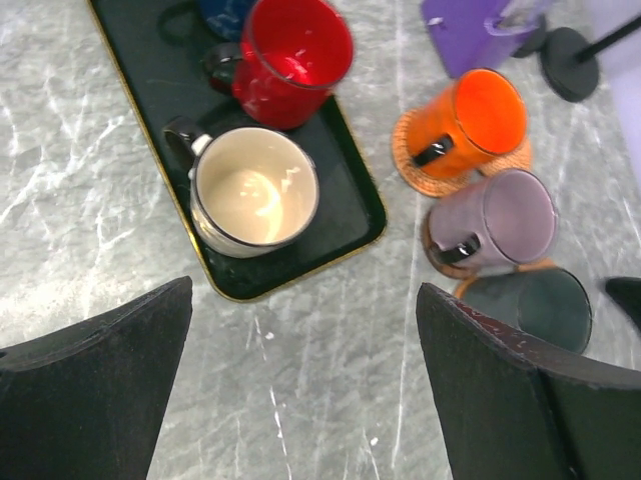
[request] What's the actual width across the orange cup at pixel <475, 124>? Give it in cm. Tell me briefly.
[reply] Roughly 7.8 cm.
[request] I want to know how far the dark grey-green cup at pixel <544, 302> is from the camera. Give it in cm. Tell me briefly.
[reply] Estimated at 35.7 cm.
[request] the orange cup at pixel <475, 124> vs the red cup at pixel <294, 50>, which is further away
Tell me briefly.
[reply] The orange cup is farther.
